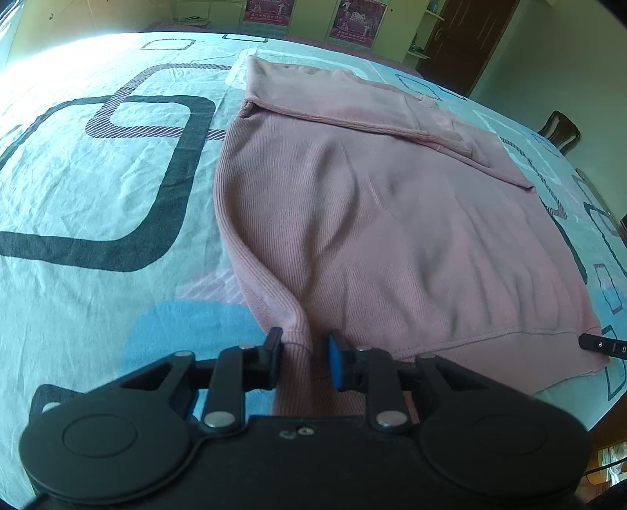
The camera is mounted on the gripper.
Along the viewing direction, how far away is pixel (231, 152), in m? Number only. 0.231
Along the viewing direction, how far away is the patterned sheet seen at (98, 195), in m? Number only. 0.178
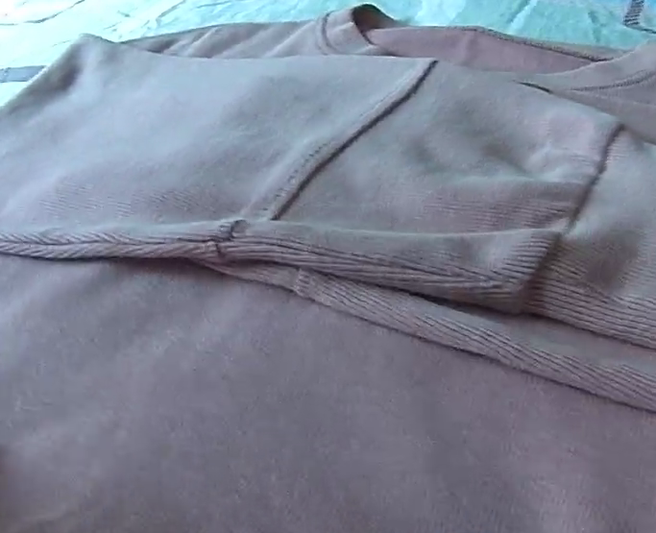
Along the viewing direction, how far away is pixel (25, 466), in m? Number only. 0.189
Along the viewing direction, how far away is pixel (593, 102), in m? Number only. 0.300
